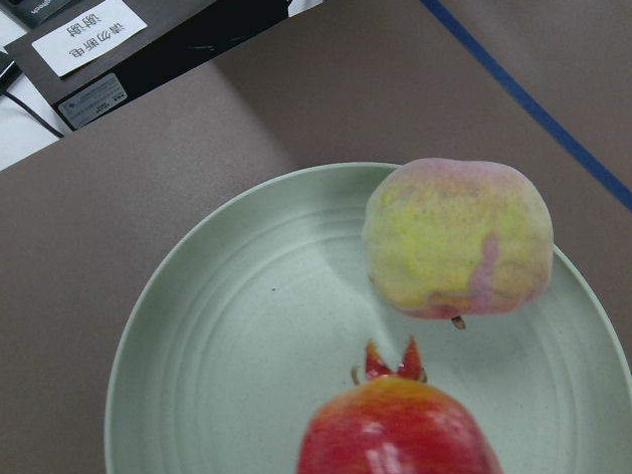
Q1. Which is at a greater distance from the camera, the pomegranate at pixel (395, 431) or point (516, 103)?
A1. point (516, 103)

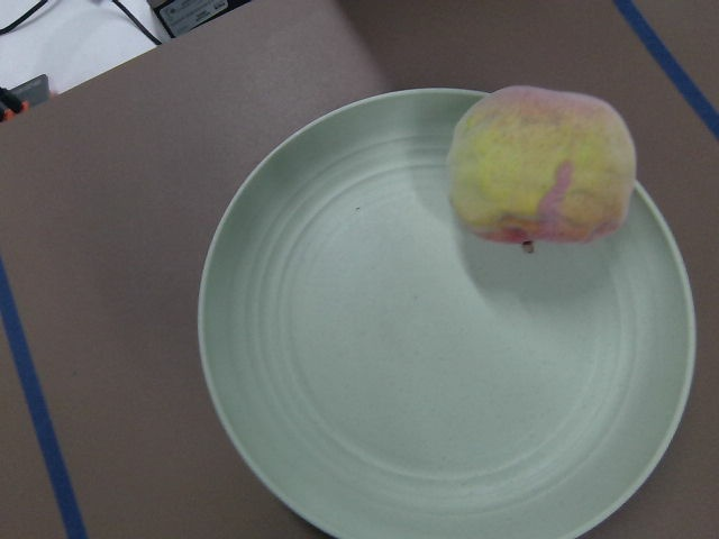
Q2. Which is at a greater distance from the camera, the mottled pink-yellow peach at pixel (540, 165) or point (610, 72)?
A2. point (610, 72)

